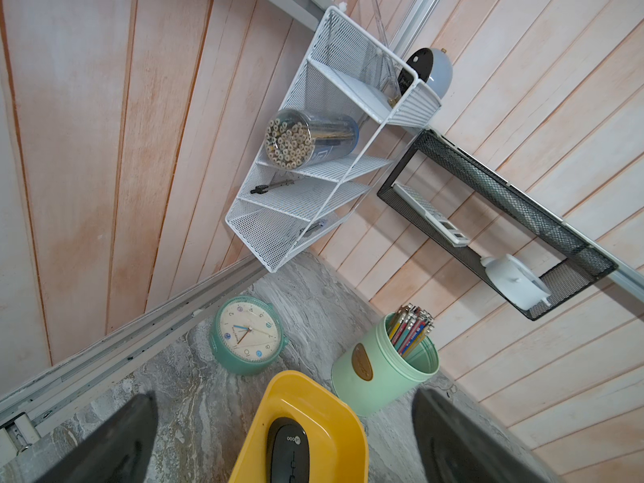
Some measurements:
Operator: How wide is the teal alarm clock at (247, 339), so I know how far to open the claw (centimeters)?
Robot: 12.8
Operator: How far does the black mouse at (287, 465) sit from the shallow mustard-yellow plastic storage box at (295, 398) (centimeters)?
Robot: 9.1
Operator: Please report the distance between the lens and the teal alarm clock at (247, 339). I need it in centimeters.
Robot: 44.2
